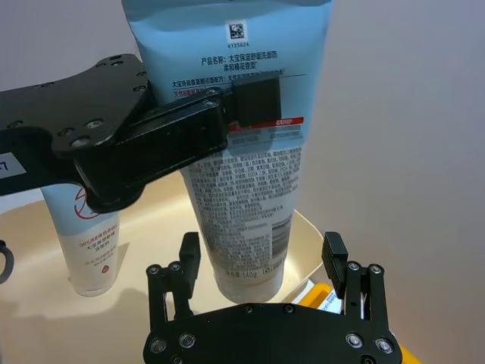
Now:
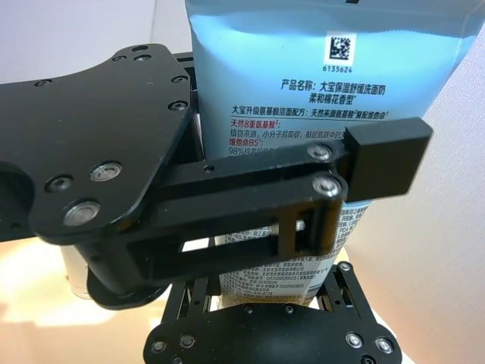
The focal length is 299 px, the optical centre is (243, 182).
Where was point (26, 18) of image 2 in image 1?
[17, 48]
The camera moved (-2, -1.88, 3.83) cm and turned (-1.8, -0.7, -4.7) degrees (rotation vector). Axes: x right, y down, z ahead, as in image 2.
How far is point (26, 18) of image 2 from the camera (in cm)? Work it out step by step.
In image 1: (17, 48)
Lens distortion: small
Corrected for the turn = (17, 48) rotated by (1.8, 0.7, 4.7) degrees = (31, 20)
Parallax in x = 31 − 26 = 5 px, too small to triangulate
Estimated depth ≈ 46.4 cm
